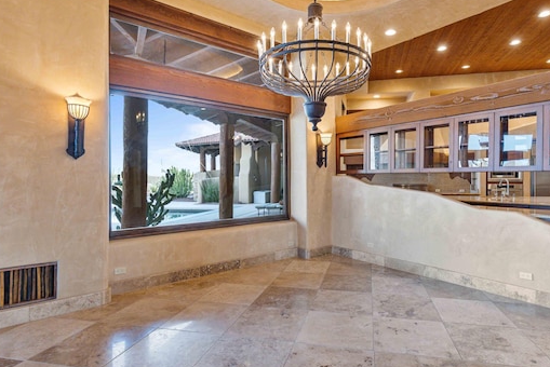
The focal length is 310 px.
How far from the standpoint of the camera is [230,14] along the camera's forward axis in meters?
4.83

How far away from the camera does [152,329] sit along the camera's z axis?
10.2ft

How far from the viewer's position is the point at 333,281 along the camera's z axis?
4.38 meters

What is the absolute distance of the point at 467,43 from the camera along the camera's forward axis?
611 centimetres

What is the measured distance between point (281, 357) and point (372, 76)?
7.89 metres

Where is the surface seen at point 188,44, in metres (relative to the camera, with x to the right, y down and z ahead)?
(-1.29, -2.11, 4.75)

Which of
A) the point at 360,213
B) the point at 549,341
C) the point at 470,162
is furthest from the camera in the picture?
the point at 360,213

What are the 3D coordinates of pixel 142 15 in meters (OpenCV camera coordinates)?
(-1.77, -2.26, 4.25)

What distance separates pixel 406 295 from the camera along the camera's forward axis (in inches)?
149

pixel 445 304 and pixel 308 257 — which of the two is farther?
pixel 308 257

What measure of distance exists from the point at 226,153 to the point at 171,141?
3.00 feet

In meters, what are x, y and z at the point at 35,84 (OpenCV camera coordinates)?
(-2.48, -1.03, 3.38)

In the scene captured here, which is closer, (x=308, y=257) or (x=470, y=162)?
(x=470, y=162)

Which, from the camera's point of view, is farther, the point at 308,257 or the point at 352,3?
the point at 308,257

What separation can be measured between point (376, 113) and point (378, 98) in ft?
13.3

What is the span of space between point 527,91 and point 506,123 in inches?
18.6

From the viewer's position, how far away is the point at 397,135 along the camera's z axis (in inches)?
209

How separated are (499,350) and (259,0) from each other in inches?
194

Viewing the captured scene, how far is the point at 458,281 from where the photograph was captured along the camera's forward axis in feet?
13.3

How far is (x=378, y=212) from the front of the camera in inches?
201

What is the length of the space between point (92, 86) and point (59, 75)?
30 centimetres

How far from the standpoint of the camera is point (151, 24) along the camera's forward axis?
4.35 meters

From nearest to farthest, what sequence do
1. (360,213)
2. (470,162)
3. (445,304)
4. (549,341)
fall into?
1. (549,341)
2. (445,304)
3. (470,162)
4. (360,213)
